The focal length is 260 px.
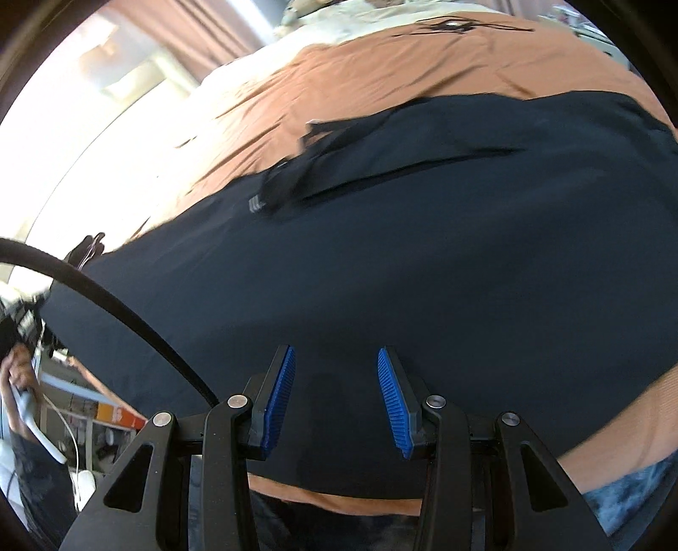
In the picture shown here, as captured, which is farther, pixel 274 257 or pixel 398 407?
pixel 274 257

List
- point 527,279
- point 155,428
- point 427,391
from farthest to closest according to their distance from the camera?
point 527,279 → point 427,391 → point 155,428

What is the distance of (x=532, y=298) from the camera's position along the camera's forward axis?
11.2 centimetres

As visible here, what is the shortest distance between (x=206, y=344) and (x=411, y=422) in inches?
6.44

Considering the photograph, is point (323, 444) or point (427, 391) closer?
point (427, 391)

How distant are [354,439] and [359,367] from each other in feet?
0.127

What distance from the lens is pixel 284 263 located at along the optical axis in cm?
19.3

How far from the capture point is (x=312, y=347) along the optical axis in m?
0.149

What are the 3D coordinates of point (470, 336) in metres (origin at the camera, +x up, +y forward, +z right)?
(-0.026, 0.118, 0.068)

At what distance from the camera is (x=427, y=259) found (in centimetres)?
14.4

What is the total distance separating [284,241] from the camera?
0.674 ft

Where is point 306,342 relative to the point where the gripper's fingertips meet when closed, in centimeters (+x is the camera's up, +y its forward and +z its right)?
(0.3, 2.3, -1.7)

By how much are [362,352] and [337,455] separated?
5.7cm

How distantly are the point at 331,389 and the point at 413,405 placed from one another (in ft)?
0.219

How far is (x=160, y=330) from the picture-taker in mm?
213

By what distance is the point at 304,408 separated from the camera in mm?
133

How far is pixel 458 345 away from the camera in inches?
4.69

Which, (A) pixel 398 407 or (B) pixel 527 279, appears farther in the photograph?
(B) pixel 527 279

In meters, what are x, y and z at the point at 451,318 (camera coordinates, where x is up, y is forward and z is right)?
(-0.018, 0.127, 0.061)

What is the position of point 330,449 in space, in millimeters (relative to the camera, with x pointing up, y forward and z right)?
(-84, 116, -2)

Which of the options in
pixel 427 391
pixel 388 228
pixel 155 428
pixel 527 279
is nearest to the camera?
pixel 155 428

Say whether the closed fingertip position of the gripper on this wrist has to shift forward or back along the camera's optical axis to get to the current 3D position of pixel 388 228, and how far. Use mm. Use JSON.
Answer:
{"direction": "forward", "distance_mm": 40}

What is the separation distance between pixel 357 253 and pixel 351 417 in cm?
10.0

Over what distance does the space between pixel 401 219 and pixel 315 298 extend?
76mm

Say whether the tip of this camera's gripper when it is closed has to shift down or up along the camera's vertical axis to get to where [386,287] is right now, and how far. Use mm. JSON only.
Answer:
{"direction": "up", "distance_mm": 35}

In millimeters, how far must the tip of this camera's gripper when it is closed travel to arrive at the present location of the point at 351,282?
49

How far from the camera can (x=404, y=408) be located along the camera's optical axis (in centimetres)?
7.4
